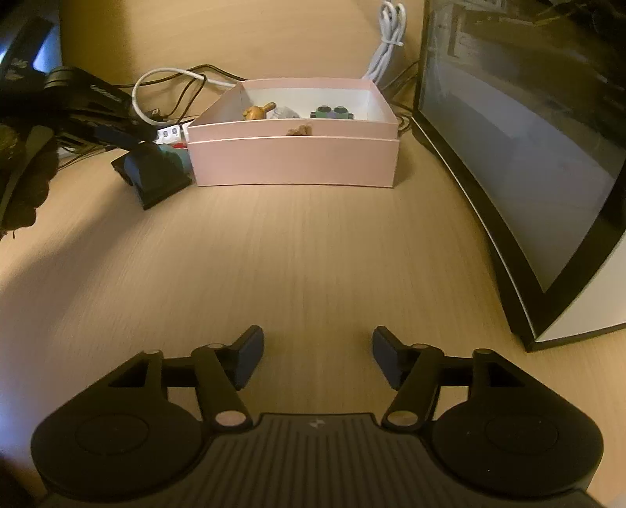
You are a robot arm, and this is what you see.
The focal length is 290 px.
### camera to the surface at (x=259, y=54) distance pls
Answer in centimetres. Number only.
37.0

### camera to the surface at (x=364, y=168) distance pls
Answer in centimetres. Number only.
26.2

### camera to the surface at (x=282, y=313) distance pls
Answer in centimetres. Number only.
18.5

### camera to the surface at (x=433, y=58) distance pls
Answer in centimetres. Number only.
28.0

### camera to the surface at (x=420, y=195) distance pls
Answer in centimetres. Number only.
27.3

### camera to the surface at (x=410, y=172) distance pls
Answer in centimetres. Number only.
30.2

